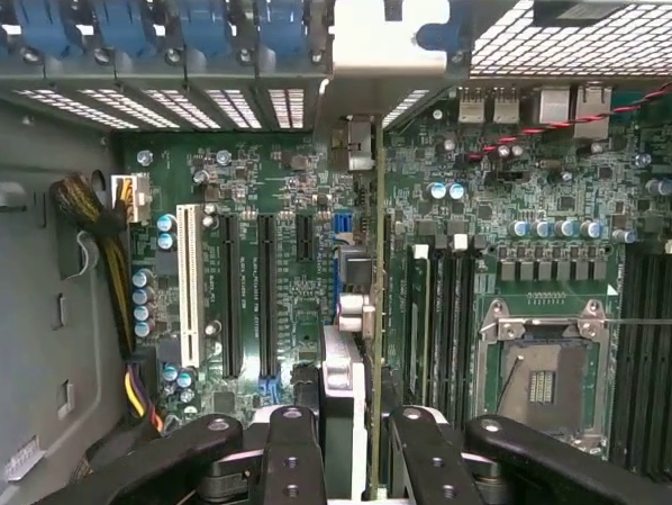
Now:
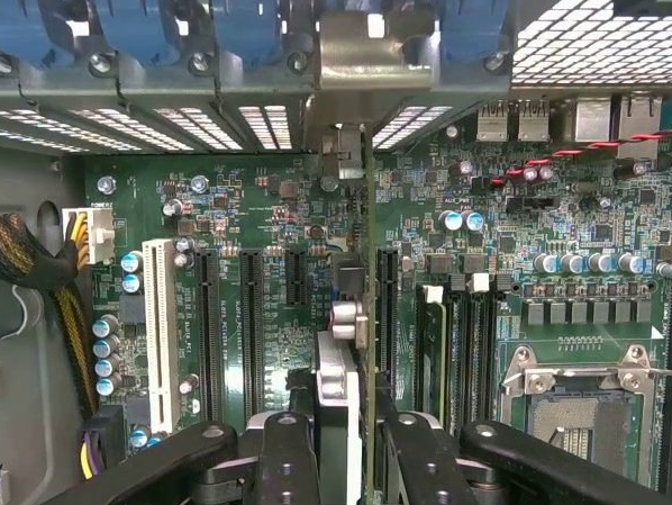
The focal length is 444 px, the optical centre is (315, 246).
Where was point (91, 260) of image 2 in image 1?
[135, 219]
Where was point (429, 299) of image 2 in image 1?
[417, 256]
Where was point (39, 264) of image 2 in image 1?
[103, 215]
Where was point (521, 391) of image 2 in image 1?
[496, 339]
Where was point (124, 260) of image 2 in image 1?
[159, 221]
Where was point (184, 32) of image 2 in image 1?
[234, 33]
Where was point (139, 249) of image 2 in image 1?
[173, 211]
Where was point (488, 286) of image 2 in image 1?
[466, 245]
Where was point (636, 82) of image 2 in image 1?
[588, 74]
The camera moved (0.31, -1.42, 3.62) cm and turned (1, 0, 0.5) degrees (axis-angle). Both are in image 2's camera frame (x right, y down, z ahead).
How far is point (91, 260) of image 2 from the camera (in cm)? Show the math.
Match in image 1: (135, 219)
Lens distortion: small
With the camera's turn undone = (135, 219) rotated by (-1, 0, -0.5) degrees = (135, 228)
Disparity in x = 135 - 91 = 44 px
Pixels from centre = 135 - 315 = -180 px
Depth = (focal length · move right - pixels from centre · move ahead) / disparity = (444 · 0.31 - (-180) · 3.62) / 44 = (137.64 - (-651.6)) / 44 = 789.24 / 44 = 17.9 cm
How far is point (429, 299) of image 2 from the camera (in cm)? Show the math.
Match in image 1: (417, 256)
Lens distortion: small
With the camera's turn undone = (417, 256) rotated by (-1, 0, -0.5) degrees = (417, 263)
Disparity in y = 263 - 299 = -36 px
Pixels from centre = 263 - 246 = 17 px
Depth = (focal length · move down - pixels from centre · move ahead) / disparity = (444 · (-1.42) - 17 · 3.62) / (-36) = (-630.48 - 61.54) / (-36) = -692.02 / (-36) = 19.2 cm
